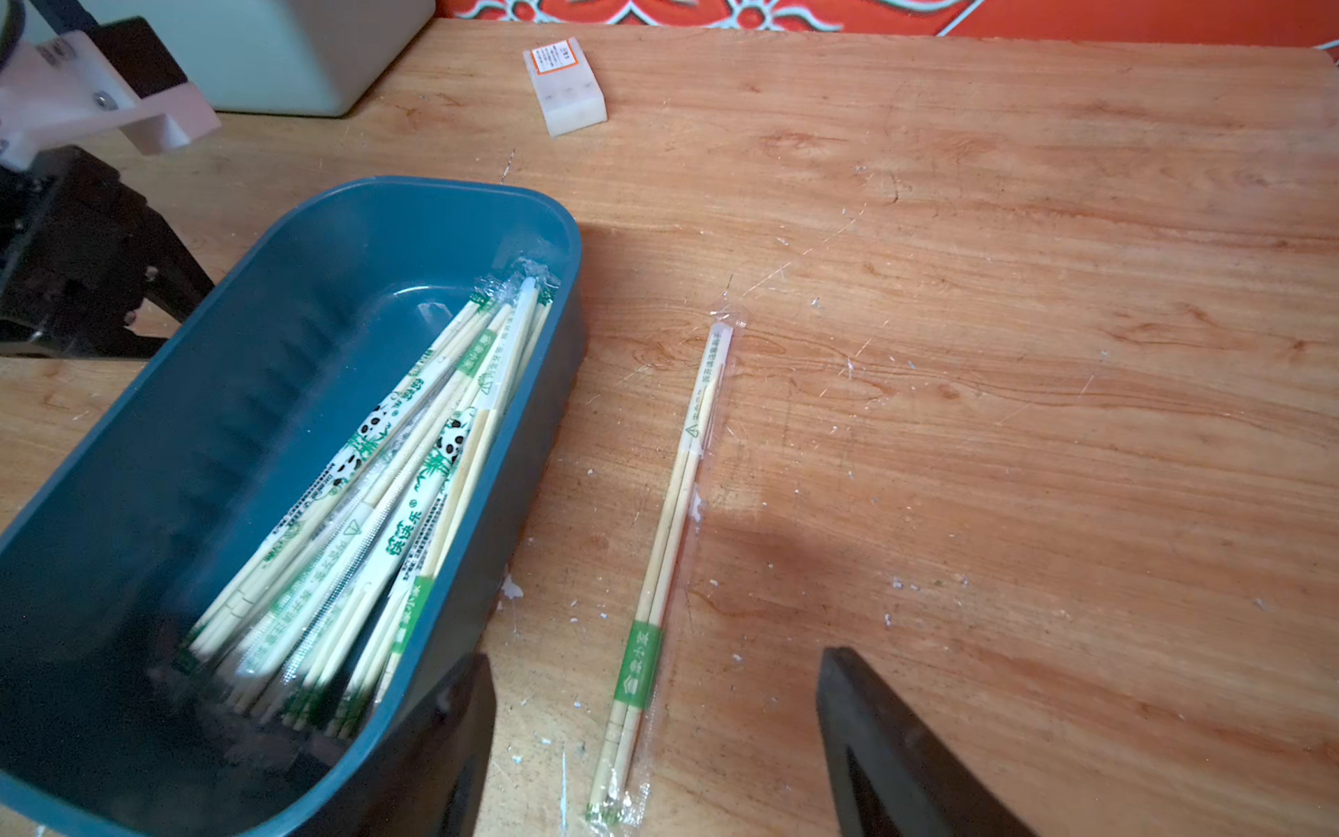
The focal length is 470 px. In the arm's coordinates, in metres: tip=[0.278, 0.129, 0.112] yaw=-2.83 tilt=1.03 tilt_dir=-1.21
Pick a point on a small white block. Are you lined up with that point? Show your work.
Small white block: pixel (569, 94)
Going straight down, the gripper lands at: (679, 701)
Gap right in the picture ≈ -0.078 m
Gap up in the picture ≈ 0.379 m
Picture right, in the arm's axes = (cos(yaw), sin(yaw)) = (cos(-2.83), sin(-2.83)) = (-0.952, -0.307)
Picture up, in the arm's axes = (-sin(yaw), cos(yaw)) = (0.307, -0.952)
Move = gap right × picture right + gap up × picture up = -0.078 × (-0.952, -0.307) + 0.379 × (0.307, -0.952) = (0.191, -0.337) m
Goal = tip + move = (0.278, 0.129) + (0.191, -0.337) = (0.469, -0.208) m
Distance to move = √(0.191² + (-0.337)²) = 0.387 m
Lined up (within 0.02 m)? 0.387 ≥ 0.02, so no
